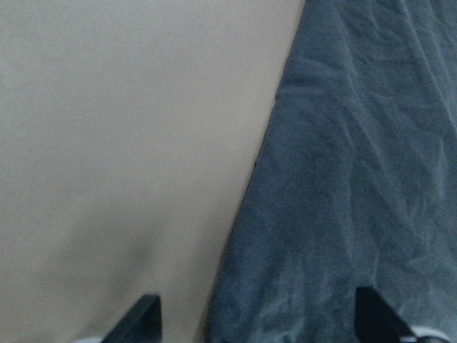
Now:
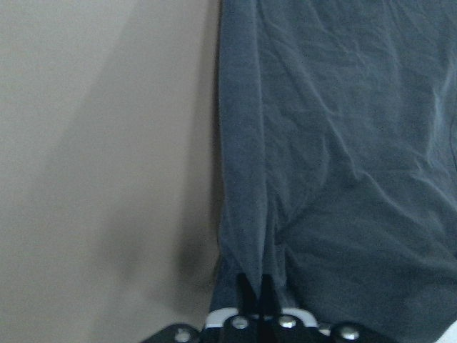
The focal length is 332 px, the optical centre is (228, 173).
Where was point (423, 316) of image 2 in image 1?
out of view
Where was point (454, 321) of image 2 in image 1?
out of view
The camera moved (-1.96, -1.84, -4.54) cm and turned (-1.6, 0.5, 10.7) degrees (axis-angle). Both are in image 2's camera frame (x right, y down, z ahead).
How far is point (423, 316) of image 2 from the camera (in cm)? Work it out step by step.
Same point in image 1: out of view, so can't triangulate
Depth by eye ~ 21.4 cm
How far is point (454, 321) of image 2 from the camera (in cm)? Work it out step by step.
Same point in image 1: out of view, so can't triangulate
Depth by eye ~ 22.7 cm
